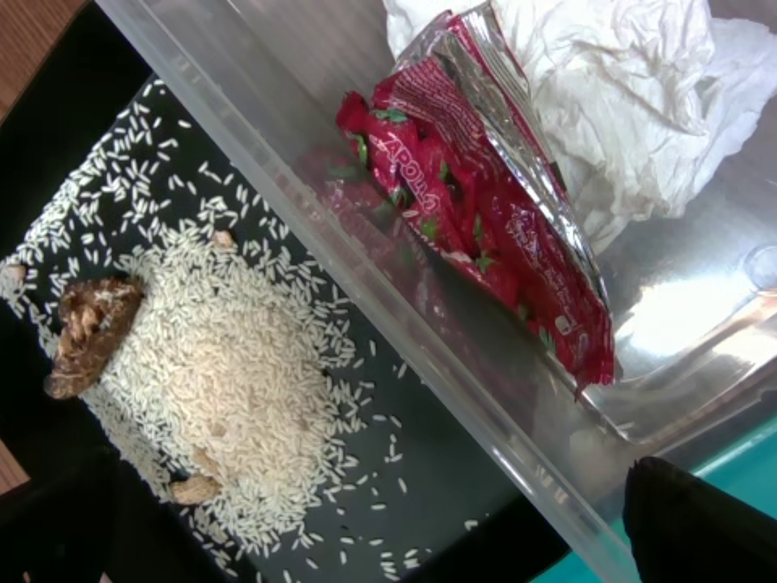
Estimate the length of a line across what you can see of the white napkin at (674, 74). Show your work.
Real size ≈ 7.5 cm
Endpoints: (543, 127), (776, 34)
Size in the image = √((776 − 543)² + (127 − 34)²) = 251 px
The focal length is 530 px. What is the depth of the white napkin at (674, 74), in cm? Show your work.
Depth = focal length × real size ÷ size in the image = 530 × 7.5 ÷ 251 = 15.8 cm
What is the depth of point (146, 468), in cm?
26.4
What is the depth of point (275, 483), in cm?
24.4
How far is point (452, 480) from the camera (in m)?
0.224
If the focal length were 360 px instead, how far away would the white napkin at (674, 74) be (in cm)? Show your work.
Depth = focal length × real size ÷ size in the image = 360 × 7.5 ÷ 251 = 10.8 cm
